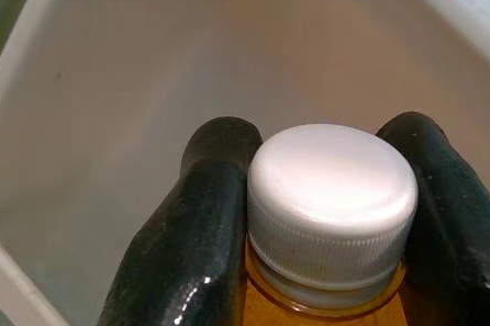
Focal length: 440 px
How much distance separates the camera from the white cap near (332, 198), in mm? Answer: Close to 65 mm.
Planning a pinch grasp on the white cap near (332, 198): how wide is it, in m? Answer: 0.025 m or so.
